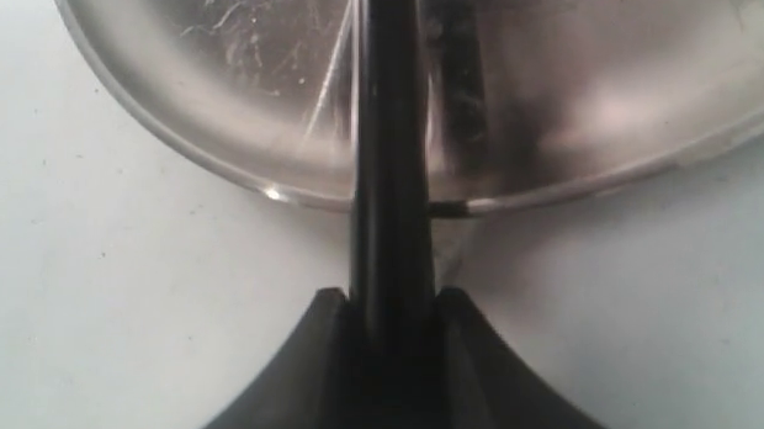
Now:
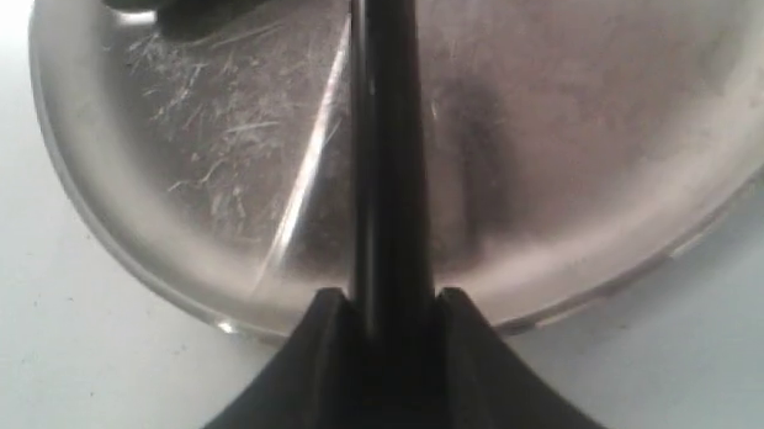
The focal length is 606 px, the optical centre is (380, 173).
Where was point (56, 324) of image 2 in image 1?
[64, 181]
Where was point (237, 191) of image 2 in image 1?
[254, 38]
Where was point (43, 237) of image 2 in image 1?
[51, 90]
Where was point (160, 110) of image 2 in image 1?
out of view
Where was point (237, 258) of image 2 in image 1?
[254, 111]
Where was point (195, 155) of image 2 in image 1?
out of view
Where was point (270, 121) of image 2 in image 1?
out of view
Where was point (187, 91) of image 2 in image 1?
out of view
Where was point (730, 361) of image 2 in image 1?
out of view
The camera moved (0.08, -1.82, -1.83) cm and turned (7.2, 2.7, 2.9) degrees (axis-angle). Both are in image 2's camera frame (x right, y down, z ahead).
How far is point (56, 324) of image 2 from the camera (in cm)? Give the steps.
Match in image 1: (64, 181)
Lens distortion: small
Corrected for the turn = (64, 181) rotated by (-7.2, -2.7, -2.9) degrees = (26, 276)
Disparity in y = 276 - 324 = -48 px
Pixels from centre = 276 - 173 = 103 px
Depth = (focal length × move down - pixels from centre × move ahead) / disparity = (606 × (-1.82) - 103 × (-1.83)) / (-48) = (-1102.92 - (-188.49)) / (-48) = -914.43 / (-48) = 19.1 cm
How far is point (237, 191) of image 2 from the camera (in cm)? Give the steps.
Match in image 1: (254, 38)
Lens distortion: small
Corrected for the turn = (254, 38) rotated by (-7.2, -2.7, -2.9) degrees = (222, 122)
Disparity in y = 122 - 191 = -69 px
Pixels from centre = 122 - 173 = -51 px
Depth = (focal length × move down - pixels from centre × move ahead) / disparity = (606 × (-1.82) - (-51) × (-1.83)) / (-69) = (-1102.92 - 93.33) / (-69) = -1196.25 / (-69) = 17.3 cm
